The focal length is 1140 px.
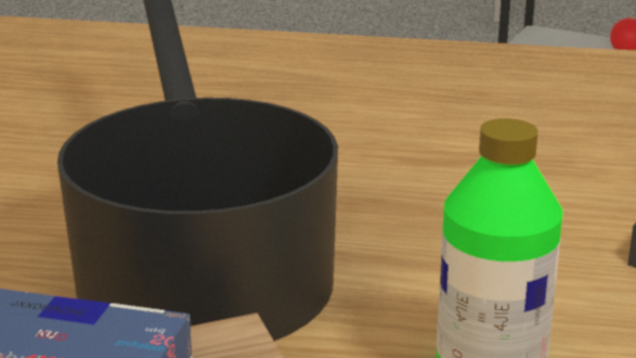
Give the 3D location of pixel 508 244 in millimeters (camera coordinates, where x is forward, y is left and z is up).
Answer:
(584, -98, -34)

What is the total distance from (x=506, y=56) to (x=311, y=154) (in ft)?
1.426

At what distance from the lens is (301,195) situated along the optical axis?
0.654 meters

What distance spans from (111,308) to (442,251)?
179 mm

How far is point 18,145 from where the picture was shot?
3.081ft

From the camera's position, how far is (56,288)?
740 mm

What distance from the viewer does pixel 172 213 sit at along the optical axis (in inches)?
24.73

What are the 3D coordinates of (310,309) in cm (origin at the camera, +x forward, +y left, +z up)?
(69.9, 0.5, -8.0)

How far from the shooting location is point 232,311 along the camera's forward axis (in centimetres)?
66.1

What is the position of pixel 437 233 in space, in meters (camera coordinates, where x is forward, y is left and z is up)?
(0.803, -0.084, -0.039)

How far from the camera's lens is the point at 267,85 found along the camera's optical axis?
1.061m

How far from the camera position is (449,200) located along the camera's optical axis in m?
0.610

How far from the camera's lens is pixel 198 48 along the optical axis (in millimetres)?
1151

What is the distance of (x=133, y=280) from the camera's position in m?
0.655
